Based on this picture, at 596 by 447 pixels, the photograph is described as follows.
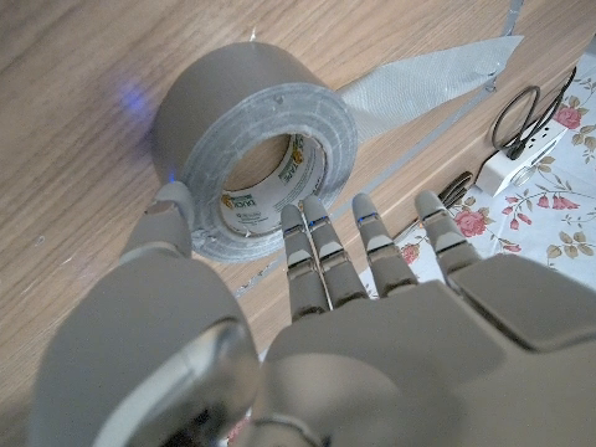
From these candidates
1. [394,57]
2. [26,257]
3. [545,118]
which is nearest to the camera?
[26,257]

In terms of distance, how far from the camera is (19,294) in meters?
0.186

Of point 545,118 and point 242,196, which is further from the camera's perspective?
point 545,118

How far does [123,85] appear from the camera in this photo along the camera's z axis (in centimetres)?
14.3

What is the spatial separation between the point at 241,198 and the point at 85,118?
0.103 m

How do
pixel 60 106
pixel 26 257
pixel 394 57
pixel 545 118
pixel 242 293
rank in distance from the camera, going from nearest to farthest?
pixel 60 106 → pixel 26 257 → pixel 394 57 → pixel 242 293 → pixel 545 118

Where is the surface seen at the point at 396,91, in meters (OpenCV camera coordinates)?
(0.088, -0.107, 0.249)

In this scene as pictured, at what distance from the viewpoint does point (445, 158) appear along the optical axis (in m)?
0.394

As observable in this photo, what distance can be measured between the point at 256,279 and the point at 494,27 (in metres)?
0.340

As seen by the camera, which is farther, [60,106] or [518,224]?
[518,224]

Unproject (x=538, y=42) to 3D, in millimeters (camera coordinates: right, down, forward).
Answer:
(274, -188, 322)

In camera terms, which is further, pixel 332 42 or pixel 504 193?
pixel 504 193

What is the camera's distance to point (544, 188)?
479mm

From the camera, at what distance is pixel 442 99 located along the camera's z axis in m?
0.288

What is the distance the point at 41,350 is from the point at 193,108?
0.240m

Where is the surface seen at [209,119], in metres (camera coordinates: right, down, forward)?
(-0.041, -0.044, 0.130)

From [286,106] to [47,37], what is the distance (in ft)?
0.335

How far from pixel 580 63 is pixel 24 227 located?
0.817 m

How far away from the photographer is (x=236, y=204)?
0.686 ft

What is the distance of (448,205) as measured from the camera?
0.499 metres

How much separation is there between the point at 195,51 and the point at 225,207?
0.083 metres

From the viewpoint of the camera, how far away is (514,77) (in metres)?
0.346

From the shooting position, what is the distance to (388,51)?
0.218 meters
